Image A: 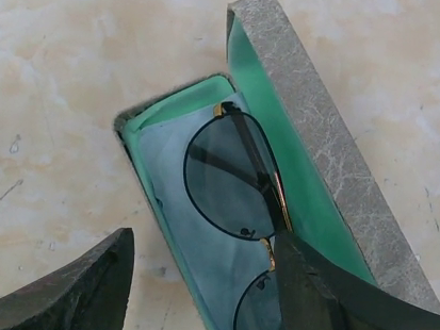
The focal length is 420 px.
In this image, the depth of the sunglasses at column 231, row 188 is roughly 208 millimeters.
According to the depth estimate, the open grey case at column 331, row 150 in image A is 142 millimeters from the camera.
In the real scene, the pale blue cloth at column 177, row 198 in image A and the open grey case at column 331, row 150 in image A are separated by 93 millimeters, point to point.
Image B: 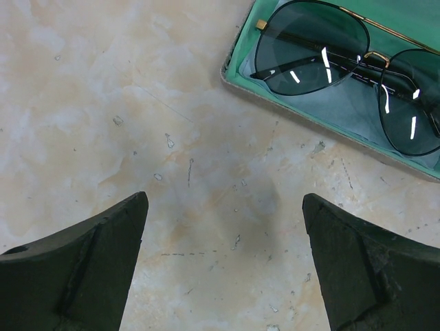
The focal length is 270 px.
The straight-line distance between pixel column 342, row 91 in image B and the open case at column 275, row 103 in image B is 46 millimeters.
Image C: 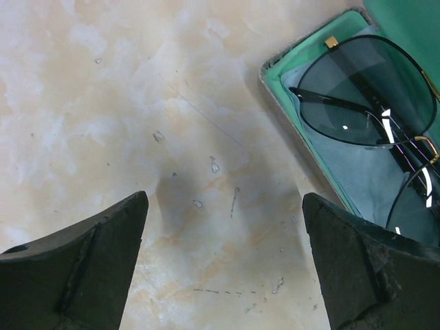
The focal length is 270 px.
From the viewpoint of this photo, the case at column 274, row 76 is 157 millimeters away.
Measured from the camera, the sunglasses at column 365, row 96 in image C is 143 millimeters away.
